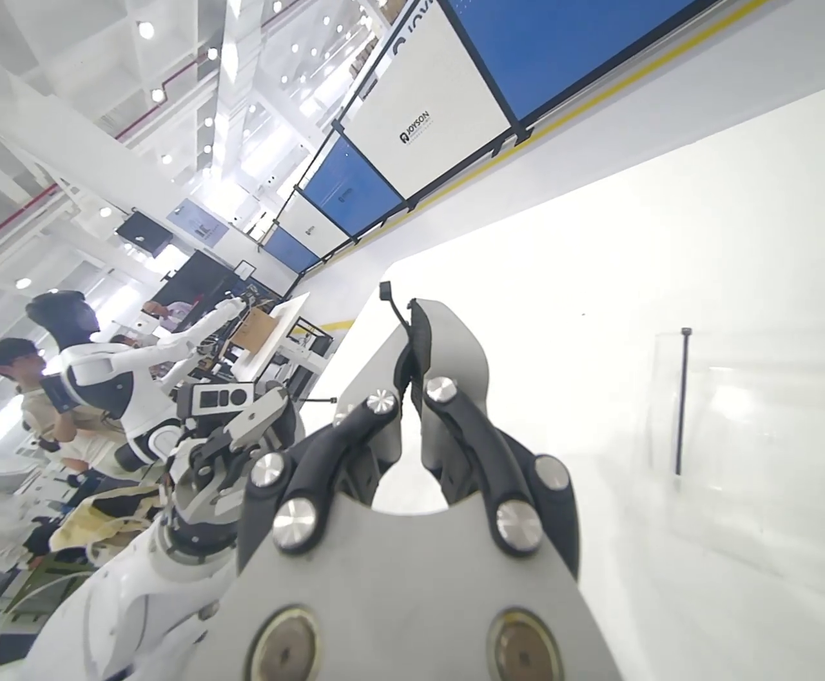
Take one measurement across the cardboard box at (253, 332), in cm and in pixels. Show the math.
Real size ≈ 22.0 cm
Endpoints: (243, 347), (266, 314)
Size in the image = √((266 − 243)² + (347 − 314)²) = 40 px
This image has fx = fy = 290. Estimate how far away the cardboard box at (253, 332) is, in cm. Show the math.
Distance = focal length × real size ÷ size in the image = 290 × 22.0 ÷ 40 = 159.5 cm
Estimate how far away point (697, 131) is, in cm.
114.5
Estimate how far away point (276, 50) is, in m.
4.10
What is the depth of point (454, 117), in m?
2.27
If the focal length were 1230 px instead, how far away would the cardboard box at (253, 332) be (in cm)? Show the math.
Distance = focal length × real size ÷ size in the image = 1230 × 22.0 ÷ 40 = 676.5 cm
